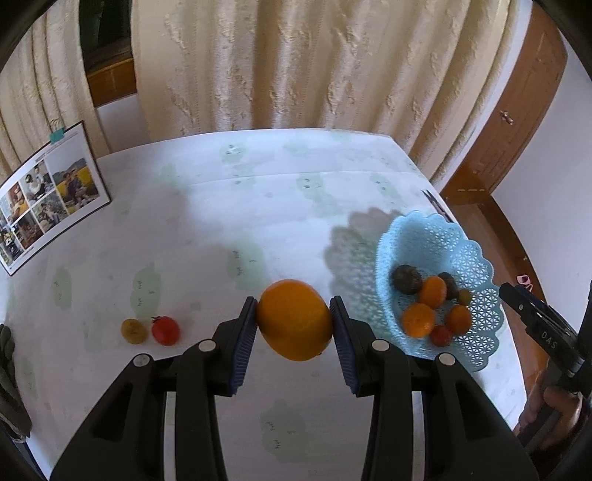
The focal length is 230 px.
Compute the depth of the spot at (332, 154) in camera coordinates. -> about 392 mm
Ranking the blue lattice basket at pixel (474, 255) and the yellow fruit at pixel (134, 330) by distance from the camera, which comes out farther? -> the blue lattice basket
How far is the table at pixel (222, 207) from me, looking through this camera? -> about 291 mm
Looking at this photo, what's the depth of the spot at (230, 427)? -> about 155 mm
